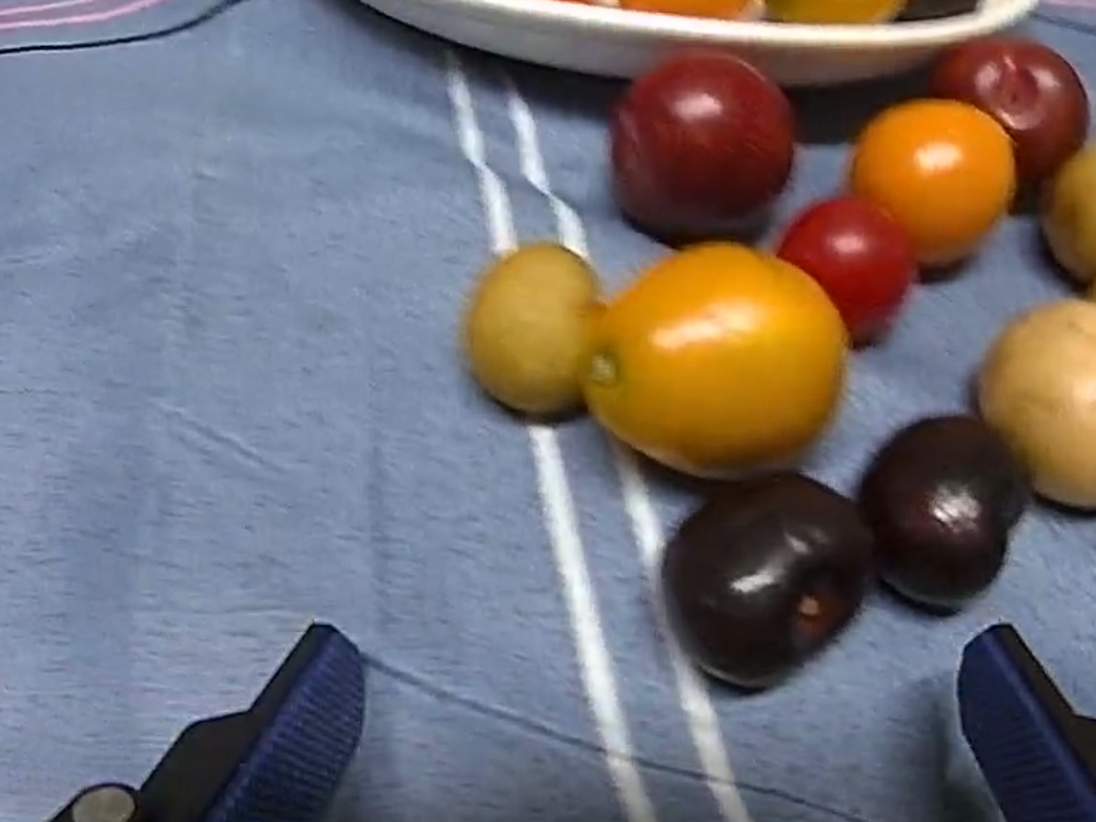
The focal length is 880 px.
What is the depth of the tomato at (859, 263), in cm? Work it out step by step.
Actual size ≈ 2.5 cm
Edge pixels: (809, 207), (900, 309)
Size in pixels = sqrt((900 - 809)^2 + (309 - 207)^2) = 137 px
Depth = focal length * actual size / size in pixels = 880 * 2.5 / 137 = 16.1 cm
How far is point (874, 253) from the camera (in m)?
0.16
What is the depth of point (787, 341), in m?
0.13
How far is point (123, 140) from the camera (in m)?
0.18
